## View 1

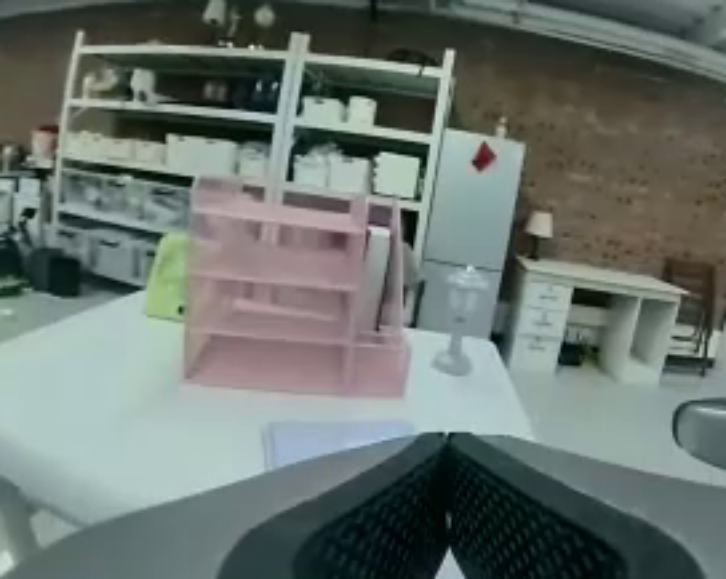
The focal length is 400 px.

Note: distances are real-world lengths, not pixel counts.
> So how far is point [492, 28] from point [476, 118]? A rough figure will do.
0.8 m or so.
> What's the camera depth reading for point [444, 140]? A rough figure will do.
Maybe 2.3 m.
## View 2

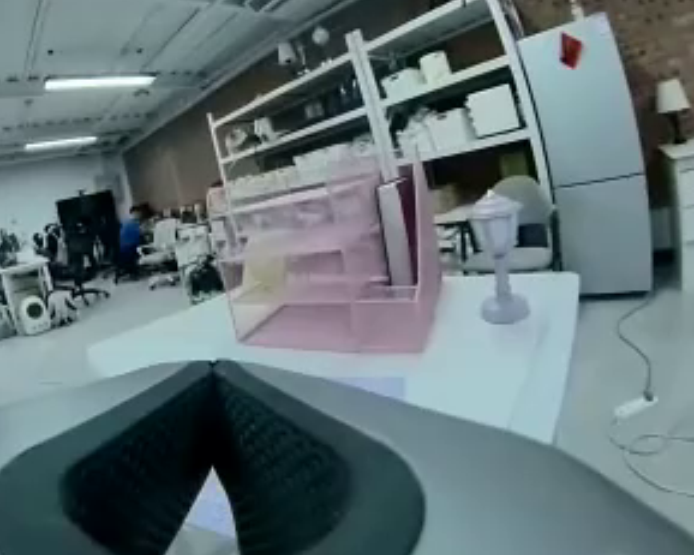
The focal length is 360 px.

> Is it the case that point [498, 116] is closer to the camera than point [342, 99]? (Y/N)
Y
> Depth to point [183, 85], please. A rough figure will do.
Approximately 4.0 m.
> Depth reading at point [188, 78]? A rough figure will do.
Somewhere near 4.0 m.
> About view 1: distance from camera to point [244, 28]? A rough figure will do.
It's 3.0 m away.
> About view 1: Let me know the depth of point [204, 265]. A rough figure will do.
I'd estimate 0.5 m.
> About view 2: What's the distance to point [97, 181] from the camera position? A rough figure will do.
Maybe 4.5 m.
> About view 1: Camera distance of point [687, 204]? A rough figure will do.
2.5 m from the camera.
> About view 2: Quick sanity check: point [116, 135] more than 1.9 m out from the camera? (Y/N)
Y
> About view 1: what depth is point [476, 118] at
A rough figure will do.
2.8 m, roughly.
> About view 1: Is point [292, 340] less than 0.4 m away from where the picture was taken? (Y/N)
N
